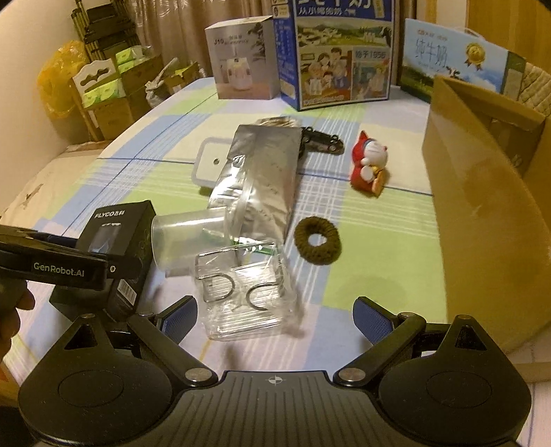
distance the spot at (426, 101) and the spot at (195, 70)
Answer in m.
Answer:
1.032 meters
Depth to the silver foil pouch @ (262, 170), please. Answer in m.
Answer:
0.271 meters
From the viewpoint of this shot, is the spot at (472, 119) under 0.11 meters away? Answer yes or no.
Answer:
no
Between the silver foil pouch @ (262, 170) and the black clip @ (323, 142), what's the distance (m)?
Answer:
0.126 meters
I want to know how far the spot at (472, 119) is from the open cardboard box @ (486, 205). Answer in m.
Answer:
0.078 meters
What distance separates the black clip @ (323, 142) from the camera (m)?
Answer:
0.350 meters
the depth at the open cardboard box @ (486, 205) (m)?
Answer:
0.139 meters
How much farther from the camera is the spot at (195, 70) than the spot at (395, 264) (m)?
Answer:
0.840 meters
